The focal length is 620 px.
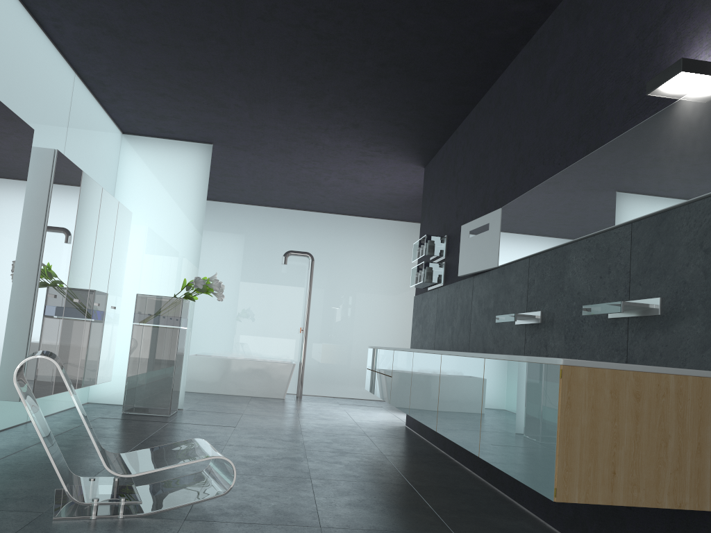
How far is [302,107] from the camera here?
7.20 m

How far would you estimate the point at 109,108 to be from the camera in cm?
780

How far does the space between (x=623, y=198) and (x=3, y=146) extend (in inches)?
166

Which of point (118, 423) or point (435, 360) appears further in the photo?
point (118, 423)

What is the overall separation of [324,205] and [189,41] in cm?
654

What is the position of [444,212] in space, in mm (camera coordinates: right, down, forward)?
(1115, -840, 7690)

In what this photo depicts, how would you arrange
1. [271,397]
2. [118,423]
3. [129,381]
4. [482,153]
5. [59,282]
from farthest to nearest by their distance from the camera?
[271,397] → [129,381] → [118,423] → [482,153] → [59,282]

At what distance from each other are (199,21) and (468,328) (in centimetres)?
381

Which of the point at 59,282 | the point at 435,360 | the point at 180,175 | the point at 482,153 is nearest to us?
the point at 435,360

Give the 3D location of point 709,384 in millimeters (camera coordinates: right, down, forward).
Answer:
(1445, 426, 2515)

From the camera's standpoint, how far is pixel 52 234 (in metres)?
5.51

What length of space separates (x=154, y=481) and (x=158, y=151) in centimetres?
567

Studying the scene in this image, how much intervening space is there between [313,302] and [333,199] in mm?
2272

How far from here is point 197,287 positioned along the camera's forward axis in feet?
24.8

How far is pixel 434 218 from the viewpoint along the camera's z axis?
8236mm

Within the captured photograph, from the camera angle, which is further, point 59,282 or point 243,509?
point 59,282

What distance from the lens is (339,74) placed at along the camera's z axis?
6.25 m

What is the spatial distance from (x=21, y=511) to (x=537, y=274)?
144 inches

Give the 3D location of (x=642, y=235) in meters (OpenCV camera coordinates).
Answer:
(1.52, -0.23, 3.25)

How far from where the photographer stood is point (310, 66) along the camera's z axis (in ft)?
20.1

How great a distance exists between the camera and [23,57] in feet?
18.0

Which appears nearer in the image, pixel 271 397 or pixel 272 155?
pixel 272 155

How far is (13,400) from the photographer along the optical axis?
521 centimetres
